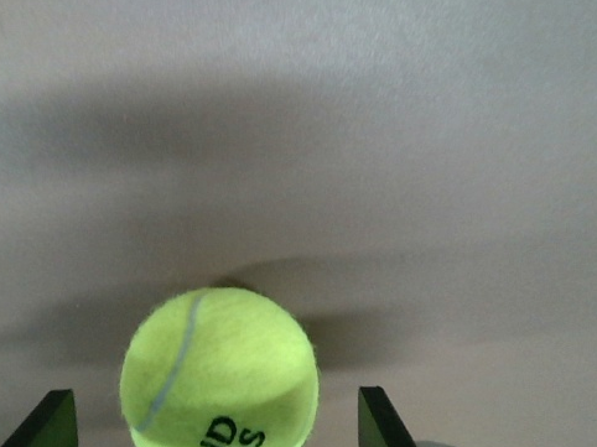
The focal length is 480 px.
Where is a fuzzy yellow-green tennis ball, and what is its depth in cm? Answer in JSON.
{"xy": [219, 378], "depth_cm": 14.6}
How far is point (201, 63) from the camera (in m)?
0.172
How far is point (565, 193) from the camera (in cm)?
18.2
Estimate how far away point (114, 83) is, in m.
0.175
